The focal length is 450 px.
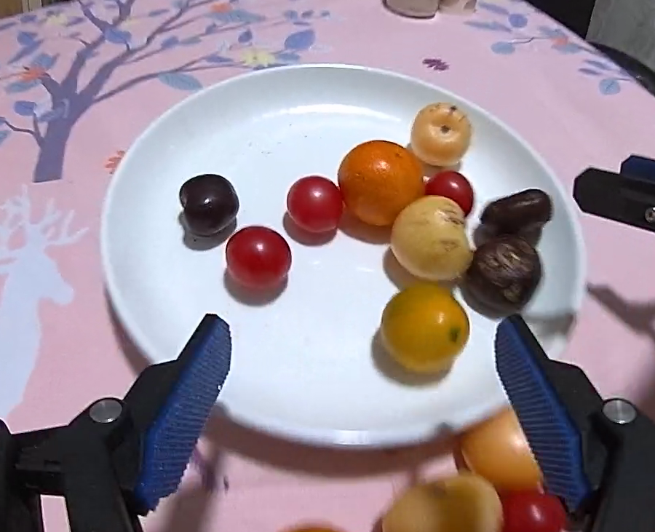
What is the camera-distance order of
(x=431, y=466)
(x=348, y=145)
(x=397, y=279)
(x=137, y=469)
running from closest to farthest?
(x=137, y=469)
(x=431, y=466)
(x=397, y=279)
(x=348, y=145)

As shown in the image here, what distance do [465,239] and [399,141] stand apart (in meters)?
0.12

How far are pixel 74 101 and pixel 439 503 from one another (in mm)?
376

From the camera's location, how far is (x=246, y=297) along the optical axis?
21.5cm

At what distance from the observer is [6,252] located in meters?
0.22

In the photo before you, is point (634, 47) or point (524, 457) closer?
point (524, 457)

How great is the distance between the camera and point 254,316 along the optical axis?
0.21m

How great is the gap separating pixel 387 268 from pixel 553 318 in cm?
8.9

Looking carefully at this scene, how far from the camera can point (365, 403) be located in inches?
7.32

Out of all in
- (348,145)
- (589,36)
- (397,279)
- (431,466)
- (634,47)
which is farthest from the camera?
(589,36)

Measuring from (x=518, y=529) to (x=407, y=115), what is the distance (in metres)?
0.27

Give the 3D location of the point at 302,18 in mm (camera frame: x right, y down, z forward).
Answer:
(-32, -272, 442)

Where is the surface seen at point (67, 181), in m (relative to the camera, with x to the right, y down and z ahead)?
(-0.175, -0.050, 0.259)

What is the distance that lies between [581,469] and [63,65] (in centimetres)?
47.4

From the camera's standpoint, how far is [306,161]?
10.99 inches

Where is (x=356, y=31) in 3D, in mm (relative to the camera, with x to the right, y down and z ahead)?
(28, -249, 432)

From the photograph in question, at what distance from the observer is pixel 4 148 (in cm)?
27.2

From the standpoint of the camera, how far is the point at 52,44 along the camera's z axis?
379 millimetres

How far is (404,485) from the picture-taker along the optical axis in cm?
17.1

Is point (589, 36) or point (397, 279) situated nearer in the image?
point (397, 279)

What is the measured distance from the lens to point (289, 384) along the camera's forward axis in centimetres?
18.9

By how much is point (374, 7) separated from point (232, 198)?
394mm
